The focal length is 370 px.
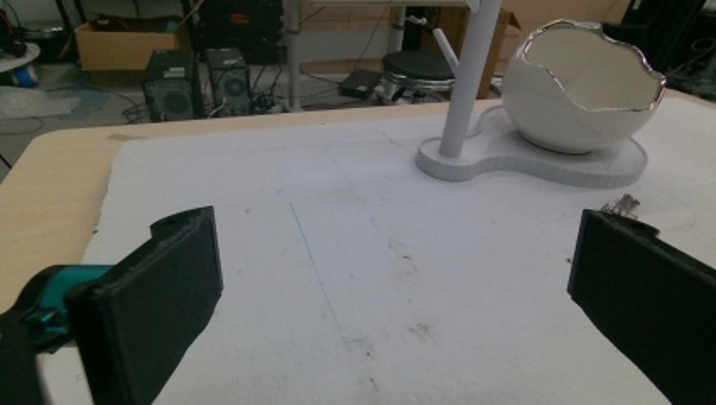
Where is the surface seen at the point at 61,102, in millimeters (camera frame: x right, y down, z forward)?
(-1587, -538, 1944)

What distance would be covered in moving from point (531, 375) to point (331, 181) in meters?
0.198

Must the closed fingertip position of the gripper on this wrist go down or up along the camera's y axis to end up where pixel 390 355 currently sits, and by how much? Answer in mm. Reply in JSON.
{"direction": "down", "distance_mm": 70}

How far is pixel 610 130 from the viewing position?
31.6 cm

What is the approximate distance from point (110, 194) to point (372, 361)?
22.9 centimetres

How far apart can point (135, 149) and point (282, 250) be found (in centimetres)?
19.1

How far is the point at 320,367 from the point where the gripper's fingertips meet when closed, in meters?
0.101

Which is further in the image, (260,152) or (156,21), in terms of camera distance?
(156,21)

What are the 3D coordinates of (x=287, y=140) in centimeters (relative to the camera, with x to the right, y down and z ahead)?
(-7.0, -6.1, 36.4)

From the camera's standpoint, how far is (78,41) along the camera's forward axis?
6.244 ft

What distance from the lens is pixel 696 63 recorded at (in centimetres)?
286.5

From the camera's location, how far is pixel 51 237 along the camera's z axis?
0.261 m

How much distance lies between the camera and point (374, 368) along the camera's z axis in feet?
0.588

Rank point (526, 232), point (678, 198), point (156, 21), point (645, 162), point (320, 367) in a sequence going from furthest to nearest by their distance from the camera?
point (156, 21) > point (645, 162) > point (678, 198) > point (526, 232) > point (320, 367)

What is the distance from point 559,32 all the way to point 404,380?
0.360 meters

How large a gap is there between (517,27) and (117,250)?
8.436ft

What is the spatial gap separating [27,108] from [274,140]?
2.217 m

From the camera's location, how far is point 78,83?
2.148 metres

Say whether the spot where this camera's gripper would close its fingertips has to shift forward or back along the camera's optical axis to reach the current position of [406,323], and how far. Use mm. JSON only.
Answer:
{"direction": "forward", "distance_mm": 88}

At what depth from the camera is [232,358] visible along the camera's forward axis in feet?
0.581

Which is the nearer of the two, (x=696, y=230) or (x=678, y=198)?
(x=696, y=230)

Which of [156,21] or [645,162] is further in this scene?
[156,21]

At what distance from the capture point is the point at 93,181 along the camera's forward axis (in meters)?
0.319

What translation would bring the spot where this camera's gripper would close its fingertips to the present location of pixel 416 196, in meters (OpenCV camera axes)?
(0.038, -0.012, 0.188)

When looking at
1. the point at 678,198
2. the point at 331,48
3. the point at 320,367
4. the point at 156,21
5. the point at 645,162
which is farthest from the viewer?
the point at 156,21

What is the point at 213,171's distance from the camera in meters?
0.308

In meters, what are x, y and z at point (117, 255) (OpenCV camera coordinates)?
(-0.148, 0.033, 0.224)
